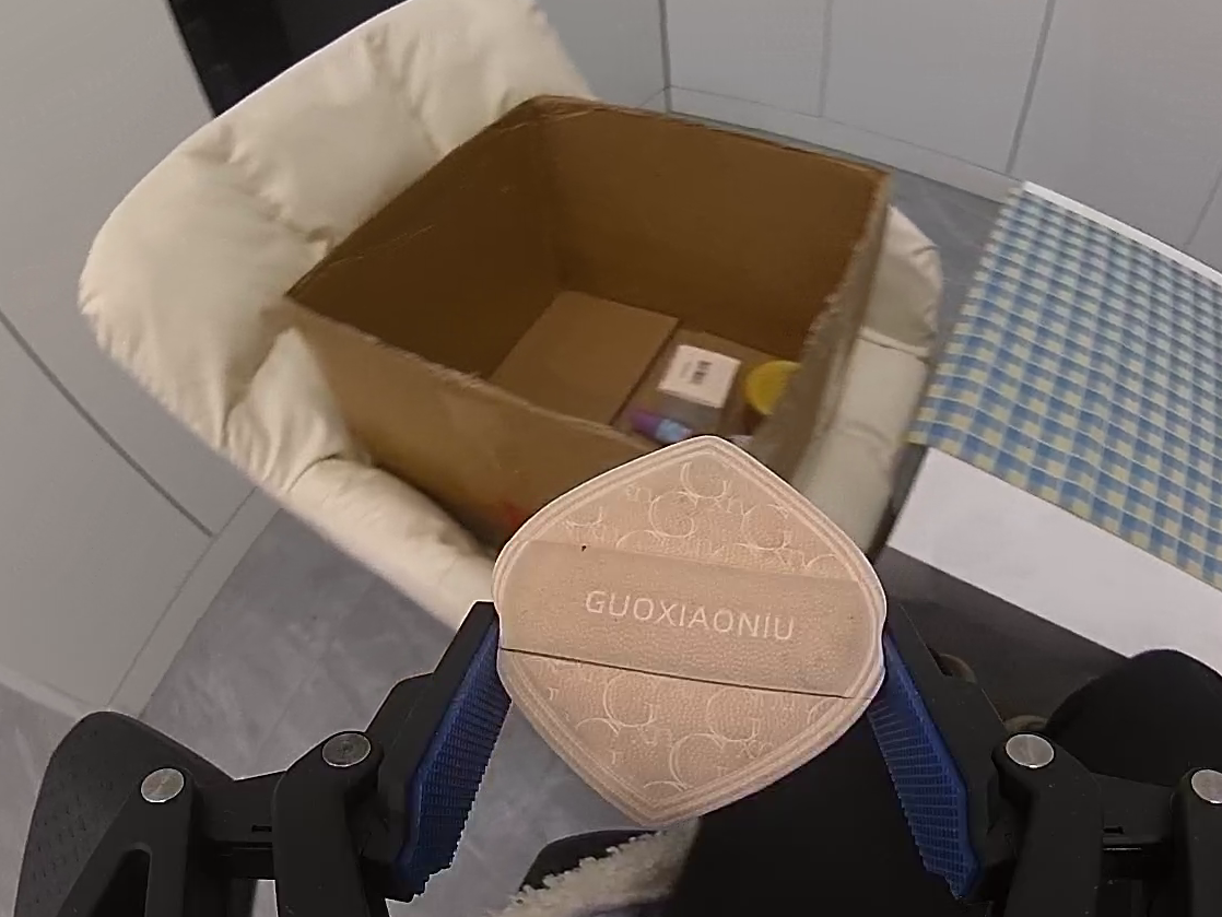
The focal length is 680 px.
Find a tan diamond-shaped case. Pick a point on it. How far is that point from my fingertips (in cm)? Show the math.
Where the fingertips would meet: at (681, 626), depth ≈ 13.1 cm
Tan diamond-shaped case: at (688, 633), depth ≈ 10.6 cm
Ahead = object depth - fingertip depth = 10.6 - 13.1 = -2.5 cm
Right of the fingertips ≈ 0.1 cm
Down from the fingertips ≈ -0.5 cm
Straight-line distance = √(ahead² + right² + down²) = √((-2.5)² + 0.1² + (-0.5)²) = 2.6 cm
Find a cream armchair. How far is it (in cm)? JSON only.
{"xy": [293, 177], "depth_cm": 44.4}
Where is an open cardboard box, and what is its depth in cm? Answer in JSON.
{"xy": [426, 375], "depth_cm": 32.0}
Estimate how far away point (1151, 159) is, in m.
1.09
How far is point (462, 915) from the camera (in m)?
0.67
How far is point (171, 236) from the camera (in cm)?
35.8
